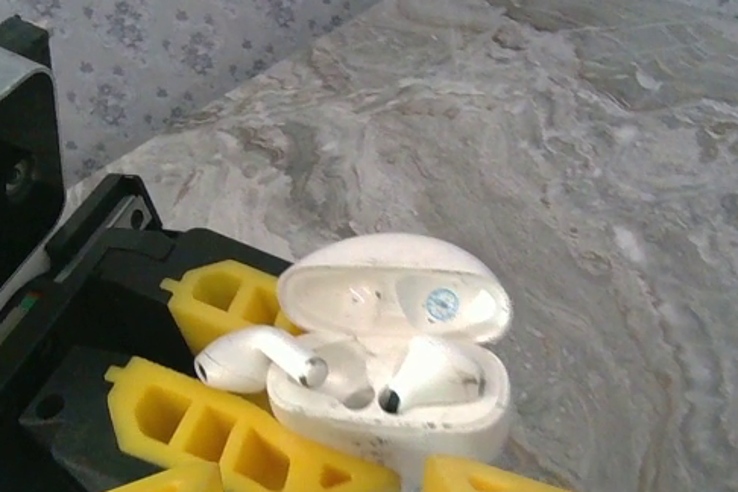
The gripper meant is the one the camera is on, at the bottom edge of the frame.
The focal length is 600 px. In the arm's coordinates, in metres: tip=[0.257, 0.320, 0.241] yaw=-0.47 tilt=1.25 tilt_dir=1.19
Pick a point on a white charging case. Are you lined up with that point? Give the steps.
White charging case: at (435, 422)
Spot straight below the gripper: below the image
Error right in the image ≈ 0.019 m
Error up in the image ≈ 0.014 m
Image right, in the arm's axes = (cos(yaw), sin(yaw)) = (cos(-0.47), sin(-0.47)) = (0.892, -0.453)
Image up, in the arm's axes = (-sin(yaw), cos(yaw)) = (0.453, 0.892)
Move = error right × image right + error up × image up = 0.019 × (0.892, -0.453) + 0.014 × (0.453, 0.892) = (0.023, 0.004) m
Goal = tip + move = (0.257, 0.320) + (0.023, 0.004) = (0.280, 0.324) m
Length of the move = √(0.023² + 0.004²) = 0.023 m
Lined up (within 0.02 m)? 0.023 ≥ 0.02, so no
